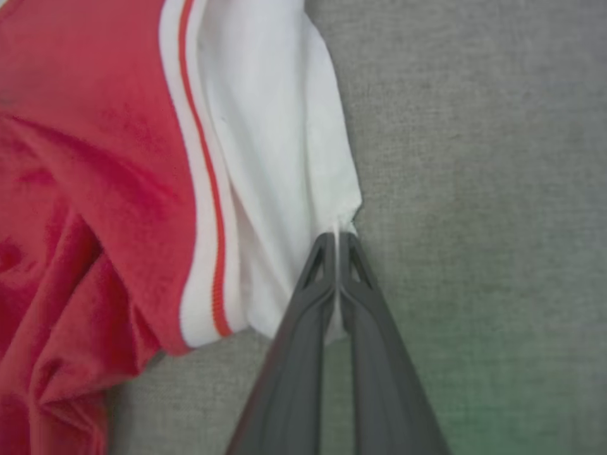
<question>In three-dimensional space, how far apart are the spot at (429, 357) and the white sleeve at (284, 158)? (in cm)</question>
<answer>7.7 cm</answer>
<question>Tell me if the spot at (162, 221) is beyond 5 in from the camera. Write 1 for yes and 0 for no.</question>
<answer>0</answer>
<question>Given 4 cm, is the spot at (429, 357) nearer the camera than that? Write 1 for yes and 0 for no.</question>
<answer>0</answer>
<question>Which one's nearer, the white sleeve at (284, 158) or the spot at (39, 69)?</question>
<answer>the white sleeve at (284, 158)</answer>
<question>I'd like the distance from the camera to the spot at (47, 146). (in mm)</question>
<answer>110 mm</answer>
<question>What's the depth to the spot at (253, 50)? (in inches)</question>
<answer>4.2 in</answer>
